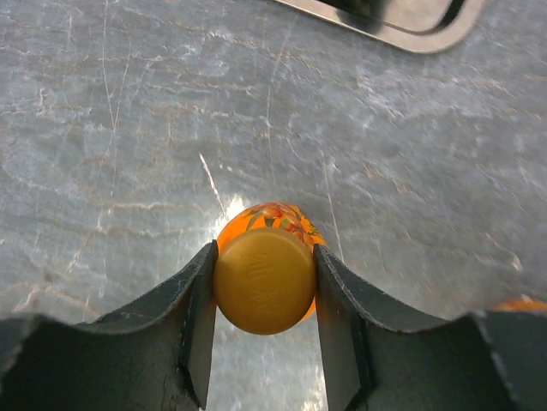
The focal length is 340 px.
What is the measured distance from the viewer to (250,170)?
255 mm

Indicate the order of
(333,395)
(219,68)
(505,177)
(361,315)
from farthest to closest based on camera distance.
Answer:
(219,68), (505,177), (333,395), (361,315)

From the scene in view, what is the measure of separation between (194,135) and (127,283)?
0.418 ft

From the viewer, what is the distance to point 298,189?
0.820 feet

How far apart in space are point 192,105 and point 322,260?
0.19 metres

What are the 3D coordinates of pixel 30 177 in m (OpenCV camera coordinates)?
(-0.204, -0.024, 0.277)

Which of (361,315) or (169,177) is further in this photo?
(169,177)

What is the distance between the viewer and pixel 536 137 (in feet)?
0.76

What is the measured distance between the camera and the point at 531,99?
0.23 m

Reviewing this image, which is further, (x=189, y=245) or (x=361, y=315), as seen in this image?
(x=189, y=245)

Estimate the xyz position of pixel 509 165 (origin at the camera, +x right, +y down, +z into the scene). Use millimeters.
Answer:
(165, -28, 233)

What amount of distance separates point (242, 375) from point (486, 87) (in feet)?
0.90

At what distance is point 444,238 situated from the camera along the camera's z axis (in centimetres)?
23.6

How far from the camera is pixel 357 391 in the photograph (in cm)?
7.4

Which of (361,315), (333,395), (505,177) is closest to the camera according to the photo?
(361,315)

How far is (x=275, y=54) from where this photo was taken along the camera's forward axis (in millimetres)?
256

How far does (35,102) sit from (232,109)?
0.563 feet

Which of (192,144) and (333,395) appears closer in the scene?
(333,395)

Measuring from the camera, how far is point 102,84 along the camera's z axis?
0.895 ft

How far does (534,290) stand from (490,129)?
0.11 meters

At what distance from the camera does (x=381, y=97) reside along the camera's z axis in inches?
9.66

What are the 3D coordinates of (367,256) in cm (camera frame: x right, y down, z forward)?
(6.8, 3.7, 24.2)

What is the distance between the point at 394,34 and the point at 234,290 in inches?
8.54
